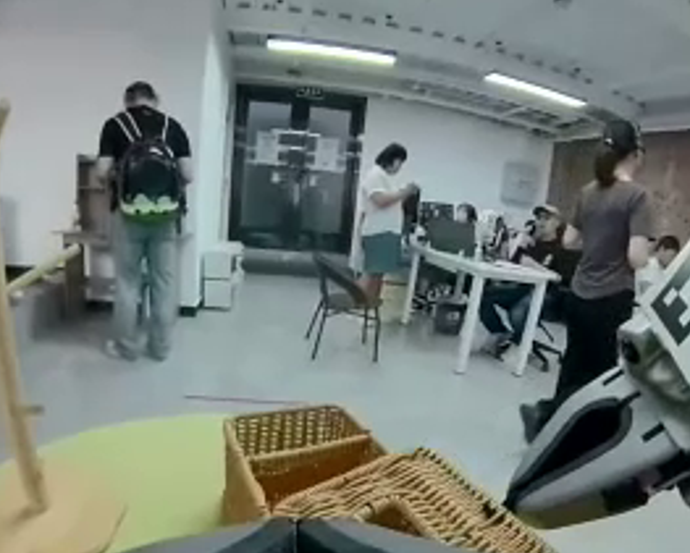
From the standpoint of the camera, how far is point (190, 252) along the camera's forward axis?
310.7cm

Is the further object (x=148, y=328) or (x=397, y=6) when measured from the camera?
(x=397, y=6)

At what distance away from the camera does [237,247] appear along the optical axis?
12.761ft

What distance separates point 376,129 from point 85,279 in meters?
4.03

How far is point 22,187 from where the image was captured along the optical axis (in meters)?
2.60

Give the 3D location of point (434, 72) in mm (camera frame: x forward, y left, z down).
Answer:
(4385, -1053, -2354)

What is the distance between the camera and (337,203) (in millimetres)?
5514

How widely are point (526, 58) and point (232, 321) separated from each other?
13.345ft

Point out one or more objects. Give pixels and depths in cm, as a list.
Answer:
- hall (145, 221): 204.0 cm

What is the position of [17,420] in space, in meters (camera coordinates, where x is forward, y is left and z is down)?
(0.241, 0.264, 0.112)

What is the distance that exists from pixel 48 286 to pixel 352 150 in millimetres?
4144

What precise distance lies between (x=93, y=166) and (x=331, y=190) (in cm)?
331.6

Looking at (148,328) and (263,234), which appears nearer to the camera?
(148,328)

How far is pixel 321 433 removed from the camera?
402 mm

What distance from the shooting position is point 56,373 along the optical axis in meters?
1.84

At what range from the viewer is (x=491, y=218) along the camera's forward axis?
419.1 cm

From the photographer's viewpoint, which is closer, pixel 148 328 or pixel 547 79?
pixel 148 328

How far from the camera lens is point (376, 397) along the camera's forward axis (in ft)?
7.25
